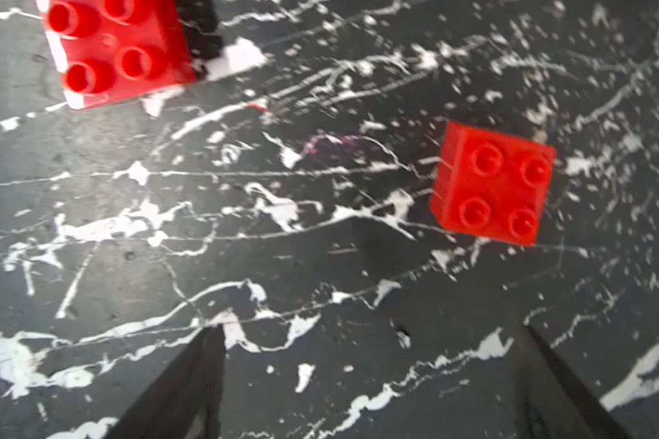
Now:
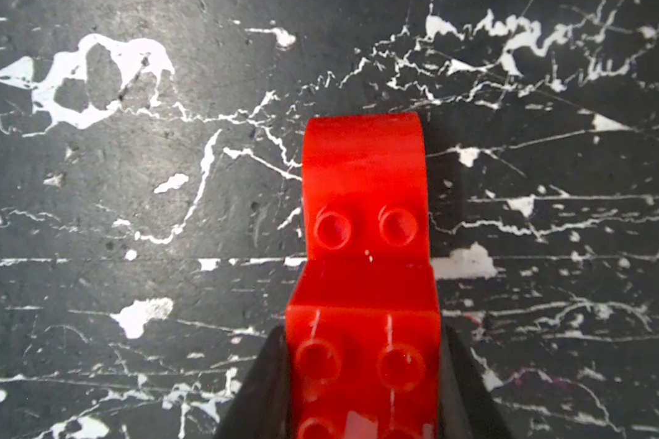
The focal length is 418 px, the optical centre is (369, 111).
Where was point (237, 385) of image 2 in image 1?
[69, 229]
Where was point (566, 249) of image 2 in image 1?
[318, 21]
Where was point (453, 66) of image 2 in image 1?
out of view
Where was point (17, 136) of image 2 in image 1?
out of view
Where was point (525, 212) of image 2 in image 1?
out of view
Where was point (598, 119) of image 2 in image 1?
out of view
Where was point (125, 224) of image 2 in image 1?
out of view
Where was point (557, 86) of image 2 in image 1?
out of view
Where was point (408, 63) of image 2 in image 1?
out of view
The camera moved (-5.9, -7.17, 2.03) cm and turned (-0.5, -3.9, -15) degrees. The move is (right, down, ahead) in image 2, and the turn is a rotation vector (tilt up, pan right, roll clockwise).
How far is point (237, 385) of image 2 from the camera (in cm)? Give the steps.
Match in image 1: (69, 229)
Lens distortion: small, but non-square pixels can throw off triangulation
Estimated depth ≈ 13.3 cm
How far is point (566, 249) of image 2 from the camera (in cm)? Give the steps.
Match in image 1: (318, 21)
Lens distortion: small, but non-square pixels can throw off triangulation
Estimated depth ≈ 12.6 cm
